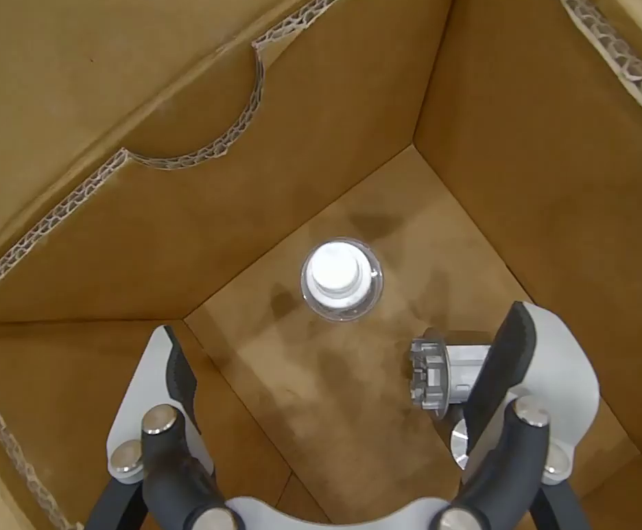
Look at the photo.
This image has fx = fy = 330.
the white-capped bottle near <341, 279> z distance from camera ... 25 cm
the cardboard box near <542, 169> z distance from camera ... 15 cm
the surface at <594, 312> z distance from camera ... 17 cm
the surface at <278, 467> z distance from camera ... 22 cm
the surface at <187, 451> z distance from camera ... 8 cm
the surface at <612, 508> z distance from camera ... 19 cm
